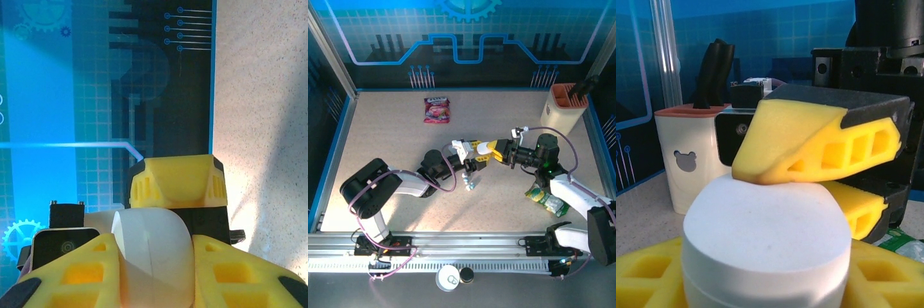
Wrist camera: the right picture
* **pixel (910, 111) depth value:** 4.1 inches.
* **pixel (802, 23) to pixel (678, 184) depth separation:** 4.0 inches.
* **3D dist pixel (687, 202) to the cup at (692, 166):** 3.2 inches.
